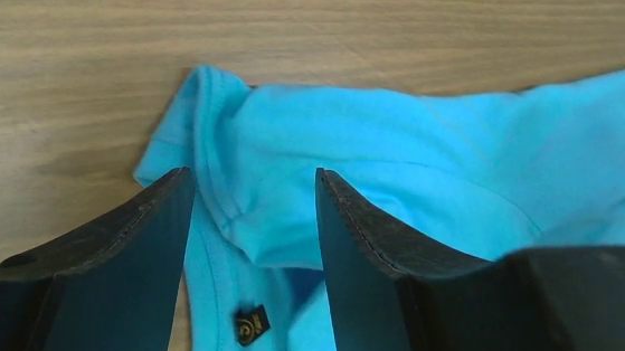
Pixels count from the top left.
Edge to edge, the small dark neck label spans 16 mm.
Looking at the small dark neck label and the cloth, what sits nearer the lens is the small dark neck label.
